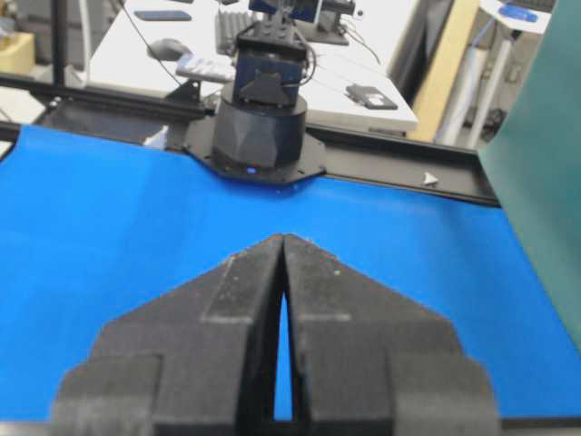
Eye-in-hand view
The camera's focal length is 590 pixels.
Q: In this picture, how far from the camera is the spot at (157, 25)?
[1] 212.9 cm [2] 131.6 cm
A: 2
Q: depth from camera for the spot at (181, 268)
[1] 103.0 cm [2] 61.1 cm [3] 173.4 cm
A: 2
Q: distance camera the spot at (488, 27)
[1] 238.1 cm [2] 446.6 cm
A: 1
Q: the spot at (263, 193) vs the spot at (510, 338), which is further away
[1] the spot at (510, 338) [2] the spot at (263, 193)
A: 2
Q: Could you estimate how far the spot at (428, 224) is from the camera?
[1] 118.2 cm [2] 77.9 cm
A: 2
